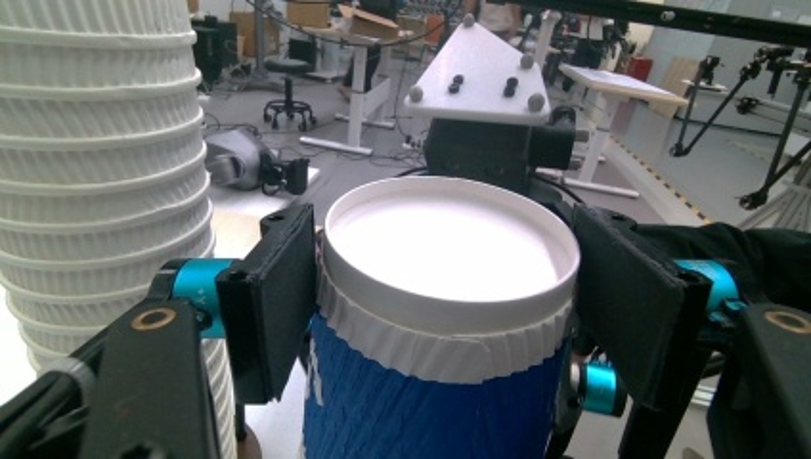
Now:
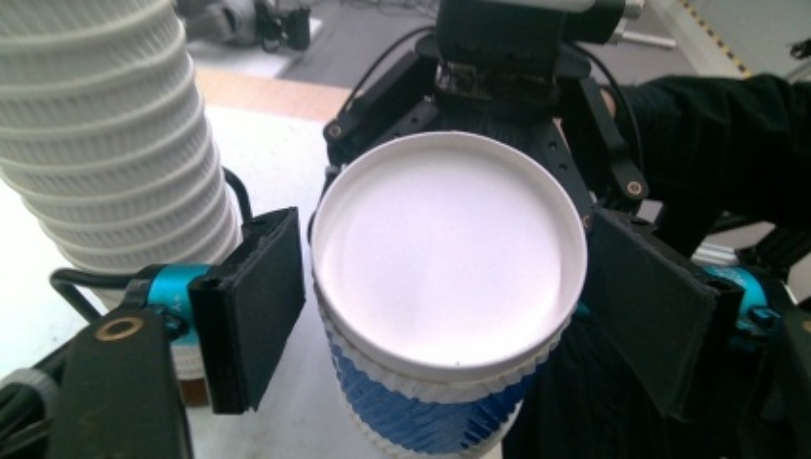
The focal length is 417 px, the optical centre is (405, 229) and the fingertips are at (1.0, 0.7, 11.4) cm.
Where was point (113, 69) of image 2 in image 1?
[145, 209]
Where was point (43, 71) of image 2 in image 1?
[83, 210]
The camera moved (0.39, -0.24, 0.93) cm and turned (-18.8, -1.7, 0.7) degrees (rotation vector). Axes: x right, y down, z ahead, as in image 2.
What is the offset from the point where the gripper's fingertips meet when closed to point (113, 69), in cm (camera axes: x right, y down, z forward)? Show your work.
In image 1: (145, 209)
Lens distortion: small
With the camera's turn undone = (145, 209) rotated by (18.8, 1.7, -0.7) degrees = (143, 70)
Shift in x = 143 - 113 = 30 px
Pixels from centre = 143 - 405 = -262 px
Depth = (focal length · move right - pixels from centre · move ahead) / shift = (417 · 0.39 - (-262) · 0.93) / 30 = (162.63 - (-243.66)) / 30 = 406.29 / 30 = 13.5 cm
Right of the camera = (x - centre x) · depth / focal length = (113 - 405) · 13.5 / 417 = -9.5 cm
Down from the camera = (y - centre y) · depth / focal length = (69 - 229) · 13.5 / 417 = -5.2 cm
From the fingertips = (right, down, depth) - fingertips = (-9.5, -5.2, 13.5) - (1.0, 0.7, 11.4) = (-10.5, -5.9, 2.1) cm
Between the fingers? no
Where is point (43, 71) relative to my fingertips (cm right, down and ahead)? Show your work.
In image 1: (83, 210)
Lens distortion: small
With the camera's turn undone = (83, 210) rotated by (18.8, 1.7, -0.7) degrees = (80, 72)
Shift in x = 80 - 43 = 37 px
Pixels from centre = 80 - 405 = -325 px
Depth = (focal length · move right - pixels from centre · move ahead) / shift = (417 · 0.39 - (-325) · 0.93) / 37 = (162.63 - (-302.25)) / 37 = 464.88 / 37 = 12.6 cm
Right of the camera ≈ -11.1 cm
Down from the camera ≈ -4.8 cm
From the fingertips = (right, down, depth) - fingertips = (-11.1, -4.8, 12.6) - (1.0, 0.7, 11.4) = (-12.1, -5.5, 1.2) cm
Between the fingers? no
